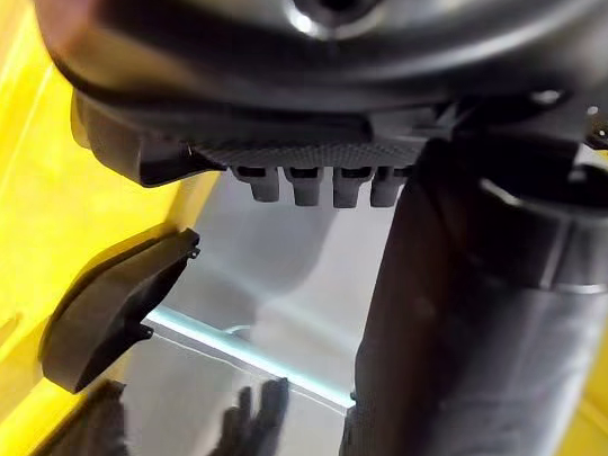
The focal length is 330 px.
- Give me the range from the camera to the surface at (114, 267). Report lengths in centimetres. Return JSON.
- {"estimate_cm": 33.1}
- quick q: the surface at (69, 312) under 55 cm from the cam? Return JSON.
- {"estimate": true}
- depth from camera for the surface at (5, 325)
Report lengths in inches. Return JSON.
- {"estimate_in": 8.5}
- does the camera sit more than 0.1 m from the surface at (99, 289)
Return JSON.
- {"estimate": true}
